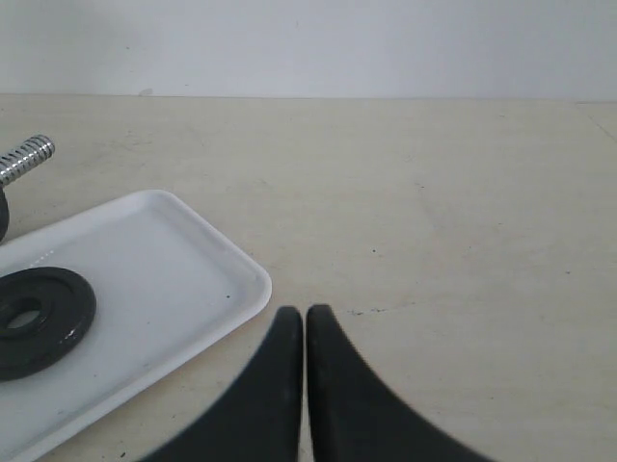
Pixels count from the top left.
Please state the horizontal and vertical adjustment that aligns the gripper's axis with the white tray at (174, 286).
10.0 cm left / 10.8 cm down

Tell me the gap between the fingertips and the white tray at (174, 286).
26.6 cm

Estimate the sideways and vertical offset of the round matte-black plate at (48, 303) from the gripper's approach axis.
17.2 cm left / 9.7 cm down

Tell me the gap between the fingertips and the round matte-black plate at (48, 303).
26.6 cm

